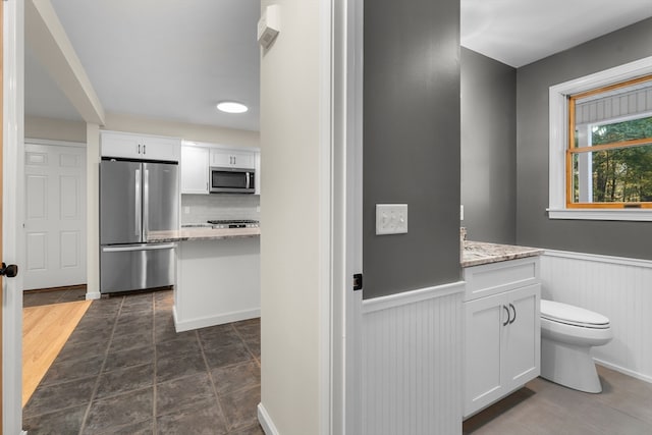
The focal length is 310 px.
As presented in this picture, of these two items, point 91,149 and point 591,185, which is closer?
point 591,185

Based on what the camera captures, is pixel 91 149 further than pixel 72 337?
Yes

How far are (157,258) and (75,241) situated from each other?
148 cm

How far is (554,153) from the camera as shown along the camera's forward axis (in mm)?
2688

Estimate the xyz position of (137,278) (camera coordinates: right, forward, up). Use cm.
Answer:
(-264, 428, -85)

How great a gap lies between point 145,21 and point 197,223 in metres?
3.45

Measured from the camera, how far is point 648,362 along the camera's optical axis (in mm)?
2158

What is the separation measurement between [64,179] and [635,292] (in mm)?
6769

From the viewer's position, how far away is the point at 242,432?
1.62 m

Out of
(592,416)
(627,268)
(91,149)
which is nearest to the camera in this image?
(592,416)

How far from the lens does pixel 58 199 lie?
4.62m

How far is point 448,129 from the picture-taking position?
1399 millimetres

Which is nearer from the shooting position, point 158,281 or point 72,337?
point 72,337

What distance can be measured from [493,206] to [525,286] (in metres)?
1.16

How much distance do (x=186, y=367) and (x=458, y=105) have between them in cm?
247

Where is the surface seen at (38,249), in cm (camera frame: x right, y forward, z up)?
(-424, 452, -47)

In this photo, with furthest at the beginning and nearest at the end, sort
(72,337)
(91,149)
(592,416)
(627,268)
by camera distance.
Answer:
(91,149)
(72,337)
(627,268)
(592,416)

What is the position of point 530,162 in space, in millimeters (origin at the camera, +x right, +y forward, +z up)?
(1904, 2855, 513)

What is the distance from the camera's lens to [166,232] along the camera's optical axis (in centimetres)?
315

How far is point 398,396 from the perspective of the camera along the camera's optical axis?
124cm

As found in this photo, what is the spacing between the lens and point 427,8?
132cm

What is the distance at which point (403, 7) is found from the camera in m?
1.24

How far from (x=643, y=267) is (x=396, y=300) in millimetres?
2219
